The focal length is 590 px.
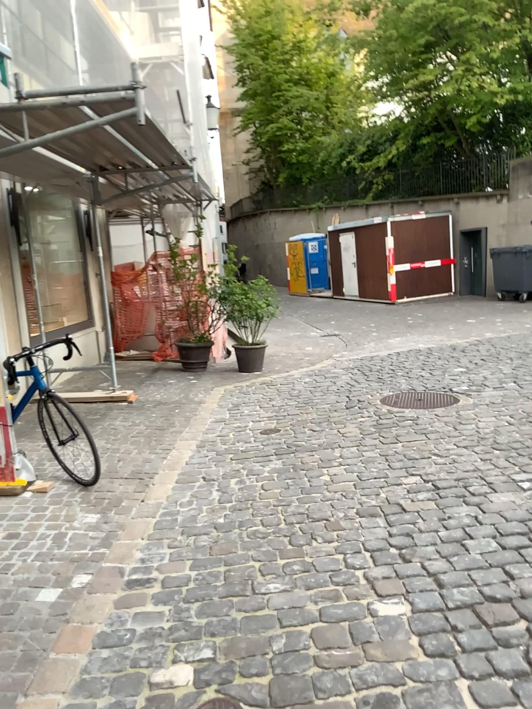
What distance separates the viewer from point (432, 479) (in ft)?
11.9

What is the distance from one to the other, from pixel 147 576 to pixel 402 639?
1206 mm

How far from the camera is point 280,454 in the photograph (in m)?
4.31

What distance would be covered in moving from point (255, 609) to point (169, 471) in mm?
1778

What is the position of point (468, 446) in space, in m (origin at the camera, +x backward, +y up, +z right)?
(-4.17, -0.66, 1.43)

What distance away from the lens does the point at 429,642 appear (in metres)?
2.16

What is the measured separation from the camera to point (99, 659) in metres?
2.21

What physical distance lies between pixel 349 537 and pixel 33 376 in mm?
2256

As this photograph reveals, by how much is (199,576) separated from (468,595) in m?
1.18

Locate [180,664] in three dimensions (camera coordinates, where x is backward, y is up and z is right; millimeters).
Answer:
(-2152, -1143, -318)

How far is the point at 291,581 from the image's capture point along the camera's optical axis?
8.63ft

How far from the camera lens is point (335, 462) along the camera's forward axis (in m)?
4.05

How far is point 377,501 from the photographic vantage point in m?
3.38

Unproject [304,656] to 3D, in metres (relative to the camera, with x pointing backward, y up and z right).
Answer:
(-2.14, -1.11, 0.14)

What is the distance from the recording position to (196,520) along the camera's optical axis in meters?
3.30

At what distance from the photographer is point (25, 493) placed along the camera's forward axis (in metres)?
3.72
